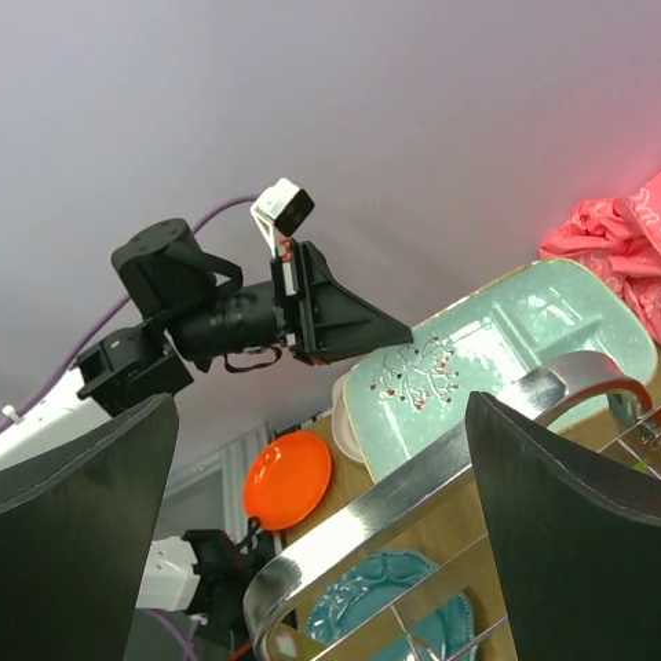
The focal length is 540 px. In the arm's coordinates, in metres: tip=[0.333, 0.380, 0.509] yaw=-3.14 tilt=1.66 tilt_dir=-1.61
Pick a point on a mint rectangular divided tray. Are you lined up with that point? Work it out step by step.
Mint rectangular divided tray: pixel (503, 358)
Where the gripper would land, going straight down: (478, 586)
Error right in the picture ~ 0.032 m
Error up in the picture ~ 0.186 m
Picture right, in the arm's axes = (cos(yaw), sin(yaw)) = (cos(-3.14), sin(-3.14)) = (-1.000, -0.002)
Picture up, in the arm's axes = (-sin(yaw), cos(yaw)) = (0.002, -1.000)
Move = error right * picture right + error up * picture up = 0.032 * (-1.000, -0.002) + 0.186 * (0.002, -1.000) = (-0.032, -0.186) m
New position = tip + move = (0.333, 0.380) + (-0.032, -0.186) = (0.301, 0.194) m
Distance to move = sqrt((-0.032)**2 + (-0.186)**2) = 0.189 m
Lined up (within 0.02 m)? 0.189 >= 0.02, so no
